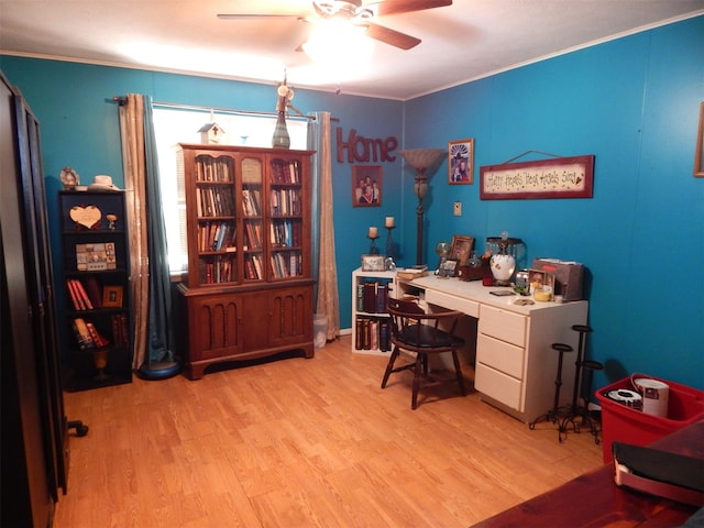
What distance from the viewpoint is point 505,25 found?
8.51 feet

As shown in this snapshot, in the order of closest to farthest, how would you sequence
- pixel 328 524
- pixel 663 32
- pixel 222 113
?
pixel 328 524
pixel 663 32
pixel 222 113

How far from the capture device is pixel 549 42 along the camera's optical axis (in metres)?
2.87

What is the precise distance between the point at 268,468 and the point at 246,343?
4.76 feet

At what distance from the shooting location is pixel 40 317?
5.99 feet

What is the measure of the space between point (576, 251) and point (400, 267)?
190cm

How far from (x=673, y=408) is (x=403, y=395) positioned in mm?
1586

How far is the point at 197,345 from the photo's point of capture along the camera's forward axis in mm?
3473

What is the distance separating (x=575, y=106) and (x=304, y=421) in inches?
106

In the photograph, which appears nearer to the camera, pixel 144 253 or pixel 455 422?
pixel 455 422

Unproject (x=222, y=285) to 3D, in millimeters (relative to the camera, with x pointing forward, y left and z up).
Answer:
(3600, 1026, -170)

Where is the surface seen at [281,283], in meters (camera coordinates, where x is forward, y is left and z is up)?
(3.79, 0.59, -0.16)

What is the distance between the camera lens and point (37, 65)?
317 centimetres

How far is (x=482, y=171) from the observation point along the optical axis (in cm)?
372

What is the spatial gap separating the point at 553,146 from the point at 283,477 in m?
2.70

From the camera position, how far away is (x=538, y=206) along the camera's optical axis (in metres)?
3.26

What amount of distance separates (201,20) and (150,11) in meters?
0.27

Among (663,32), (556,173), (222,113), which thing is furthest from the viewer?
(222,113)

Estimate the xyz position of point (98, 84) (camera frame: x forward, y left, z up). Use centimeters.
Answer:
(335, 187, 133)

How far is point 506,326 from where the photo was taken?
2822 millimetres

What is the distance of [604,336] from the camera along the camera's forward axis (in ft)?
9.50

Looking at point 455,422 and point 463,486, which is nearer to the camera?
point 463,486

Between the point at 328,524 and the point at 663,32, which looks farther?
the point at 663,32
